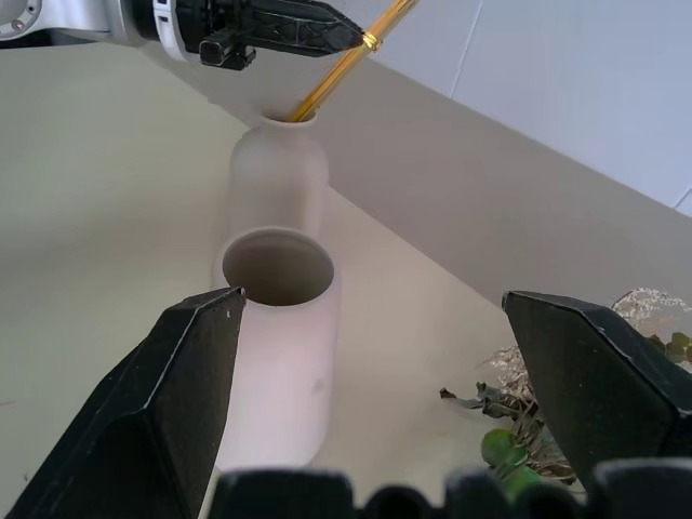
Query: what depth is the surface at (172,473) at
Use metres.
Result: About 0.063 metres
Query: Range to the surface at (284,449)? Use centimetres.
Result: About 23.3 centimetres
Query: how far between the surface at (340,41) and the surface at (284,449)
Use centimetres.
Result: About 23.1 centimetres
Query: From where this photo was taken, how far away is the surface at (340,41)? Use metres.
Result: About 0.244 metres
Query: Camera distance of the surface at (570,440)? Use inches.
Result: About 3.1 inches
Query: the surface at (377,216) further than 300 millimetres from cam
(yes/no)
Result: Yes
